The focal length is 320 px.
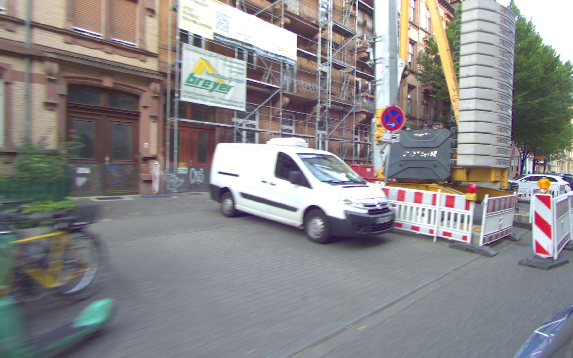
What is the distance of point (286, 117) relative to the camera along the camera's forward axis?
595 inches

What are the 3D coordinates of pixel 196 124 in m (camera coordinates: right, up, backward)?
(-3.76, 2.18, -13.42)

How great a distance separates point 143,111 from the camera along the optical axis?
1171cm

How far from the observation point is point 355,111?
1977 centimetres

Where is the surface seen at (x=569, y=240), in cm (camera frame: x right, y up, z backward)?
(562, -117, -650)

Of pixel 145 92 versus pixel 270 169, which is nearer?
pixel 270 169

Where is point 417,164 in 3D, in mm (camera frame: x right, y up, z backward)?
(3795, 411, -9459)

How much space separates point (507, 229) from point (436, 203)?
1831 millimetres

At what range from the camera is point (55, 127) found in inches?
388

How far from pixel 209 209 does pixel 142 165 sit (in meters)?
3.89

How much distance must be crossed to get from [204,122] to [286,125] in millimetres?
5500

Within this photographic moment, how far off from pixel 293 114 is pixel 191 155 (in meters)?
6.24

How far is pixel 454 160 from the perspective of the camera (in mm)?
9346

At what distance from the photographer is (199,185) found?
13709 millimetres

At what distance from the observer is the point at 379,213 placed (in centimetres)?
620

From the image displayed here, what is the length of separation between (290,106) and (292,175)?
10694 mm

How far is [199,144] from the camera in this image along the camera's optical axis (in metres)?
13.7

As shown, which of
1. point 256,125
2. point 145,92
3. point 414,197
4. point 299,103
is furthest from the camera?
point 299,103

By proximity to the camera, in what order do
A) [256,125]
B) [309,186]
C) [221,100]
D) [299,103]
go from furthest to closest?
[299,103] → [256,125] → [221,100] → [309,186]

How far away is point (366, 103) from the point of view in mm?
19308

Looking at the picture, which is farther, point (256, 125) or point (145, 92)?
point (256, 125)

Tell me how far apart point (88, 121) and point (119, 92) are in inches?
57.6

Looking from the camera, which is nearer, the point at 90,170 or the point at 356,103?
the point at 90,170
